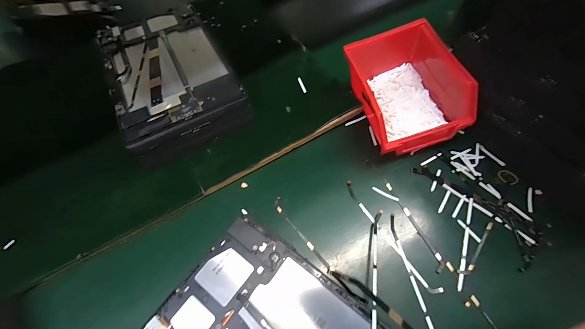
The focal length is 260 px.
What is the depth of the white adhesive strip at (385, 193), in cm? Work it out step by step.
Endpoints: (371, 187), (398, 200)
Actual size ≈ 3.5 cm
Apparent size = √((398 − 371)² + (200 − 187)²) = 30 px
Depth = focal length × actual size ÷ apparent size = 260 × 3.5 ÷ 30 = 30.3 cm
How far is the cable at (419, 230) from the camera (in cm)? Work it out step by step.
Endpoints: (385, 183), (454, 274)
Actual size ≈ 12.5 cm
Apparent size = √((454 − 385)² + (274 − 183)²) = 114 px
Depth = focal length × actual size ÷ apparent size = 260 × 12.5 ÷ 114 = 28.5 cm
